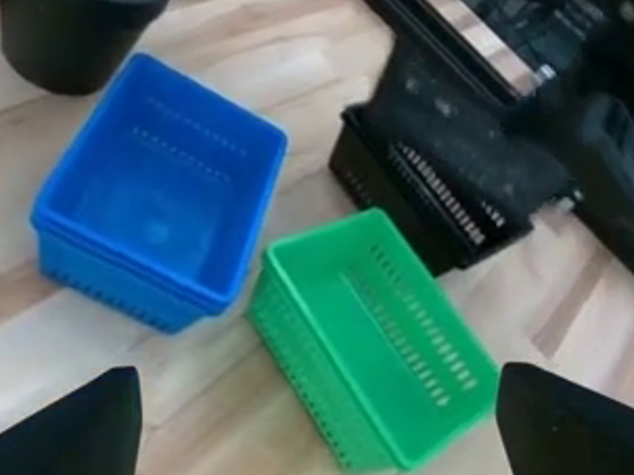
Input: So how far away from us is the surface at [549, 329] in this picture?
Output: 60.9 cm, roughly.
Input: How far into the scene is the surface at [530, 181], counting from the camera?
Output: Around 49.5 cm.
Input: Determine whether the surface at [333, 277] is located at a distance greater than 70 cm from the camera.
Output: No.
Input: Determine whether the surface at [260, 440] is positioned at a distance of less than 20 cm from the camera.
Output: No.
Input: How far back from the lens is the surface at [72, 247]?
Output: About 34.2 cm from the camera.
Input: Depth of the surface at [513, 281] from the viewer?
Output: Maybe 62.2 cm.
